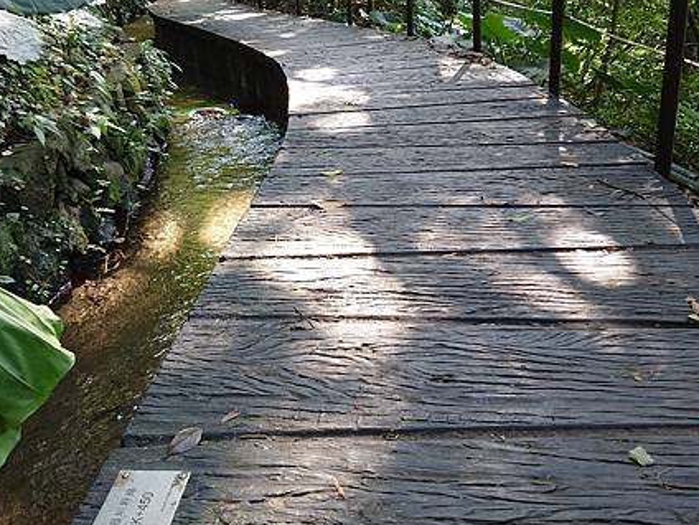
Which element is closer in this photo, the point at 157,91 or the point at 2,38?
the point at 2,38

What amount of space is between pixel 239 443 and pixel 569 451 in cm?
49

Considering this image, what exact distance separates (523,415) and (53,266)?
209 cm

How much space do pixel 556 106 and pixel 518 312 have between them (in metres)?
1.64

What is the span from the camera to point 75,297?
107 inches

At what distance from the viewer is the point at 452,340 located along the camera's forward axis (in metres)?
1.35

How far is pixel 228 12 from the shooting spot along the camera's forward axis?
23.4 feet

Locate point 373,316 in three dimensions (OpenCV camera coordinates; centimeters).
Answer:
(5, 11, 145)

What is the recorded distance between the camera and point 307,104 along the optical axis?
3.25 metres

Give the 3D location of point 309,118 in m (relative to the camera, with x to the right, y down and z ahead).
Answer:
(-0.17, -0.62, 3.03)

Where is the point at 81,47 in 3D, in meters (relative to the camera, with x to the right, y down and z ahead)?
(-1.45, -1.16, 3.79)

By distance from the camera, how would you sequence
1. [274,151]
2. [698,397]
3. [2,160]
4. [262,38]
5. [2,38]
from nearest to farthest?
[698,397], [2,38], [2,160], [274,151], [262,38]

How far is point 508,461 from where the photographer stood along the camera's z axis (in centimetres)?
104

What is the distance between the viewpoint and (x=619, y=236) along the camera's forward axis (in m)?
1.73

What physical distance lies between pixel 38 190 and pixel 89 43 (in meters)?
1.50

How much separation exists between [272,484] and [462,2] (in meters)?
6.55

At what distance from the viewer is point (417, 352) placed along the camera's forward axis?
51.8 inches

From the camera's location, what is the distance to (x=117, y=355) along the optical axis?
2.38 metres

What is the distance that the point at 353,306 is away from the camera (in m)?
1.49

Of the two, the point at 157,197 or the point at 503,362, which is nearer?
the point at 503,362

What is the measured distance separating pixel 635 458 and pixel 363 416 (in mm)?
402

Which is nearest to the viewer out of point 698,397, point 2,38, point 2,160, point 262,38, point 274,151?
point 698,397

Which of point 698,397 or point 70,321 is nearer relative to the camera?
point 698,397
